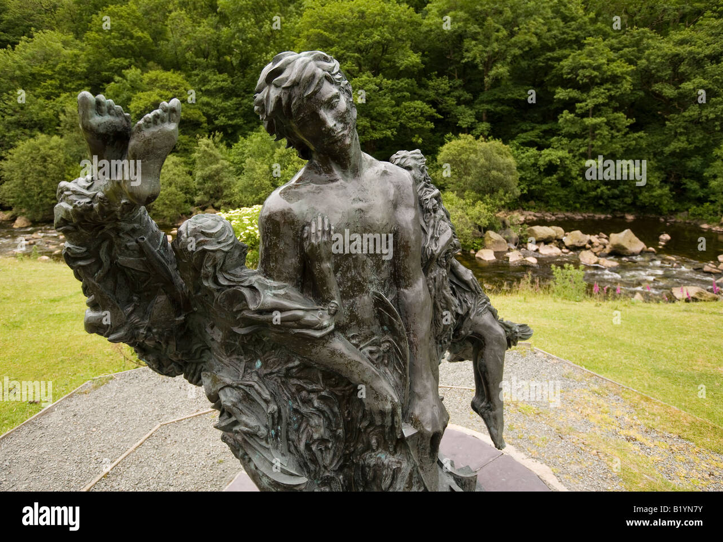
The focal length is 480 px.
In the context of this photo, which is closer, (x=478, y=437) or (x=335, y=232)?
(x=335, y=232)

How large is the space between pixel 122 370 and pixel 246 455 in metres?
6.08

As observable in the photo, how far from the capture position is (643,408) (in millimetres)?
6579

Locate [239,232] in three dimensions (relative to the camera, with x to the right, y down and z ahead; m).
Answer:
(-2.44, -0.77, 9.54)

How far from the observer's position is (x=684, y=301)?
12.9 metres

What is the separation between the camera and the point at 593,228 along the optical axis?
2214 centimetres

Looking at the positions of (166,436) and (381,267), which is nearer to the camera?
(381,267)

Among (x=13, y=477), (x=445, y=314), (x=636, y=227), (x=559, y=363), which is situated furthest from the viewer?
(x=636, y=227)

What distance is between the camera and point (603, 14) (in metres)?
27.1

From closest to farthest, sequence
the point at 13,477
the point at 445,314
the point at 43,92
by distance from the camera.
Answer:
the point at 445,314, the point at 13,477, the point at 43,92

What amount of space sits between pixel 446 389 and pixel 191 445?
3.73 meters

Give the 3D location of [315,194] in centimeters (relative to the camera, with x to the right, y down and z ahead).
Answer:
(-29, -48, 298)

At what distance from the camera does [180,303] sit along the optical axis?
3.15 meters

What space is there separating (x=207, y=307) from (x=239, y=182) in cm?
1539

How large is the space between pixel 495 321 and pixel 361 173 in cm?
174

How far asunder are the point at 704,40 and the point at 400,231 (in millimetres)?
26830

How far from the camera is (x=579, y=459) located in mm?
5465

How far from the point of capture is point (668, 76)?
23.6m

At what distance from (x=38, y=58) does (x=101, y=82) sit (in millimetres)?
3491

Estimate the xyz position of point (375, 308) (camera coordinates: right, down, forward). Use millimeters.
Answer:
(94, 247, 3170)

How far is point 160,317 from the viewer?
3.09 m

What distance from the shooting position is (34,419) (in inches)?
261

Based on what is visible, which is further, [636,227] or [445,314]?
[636,227]
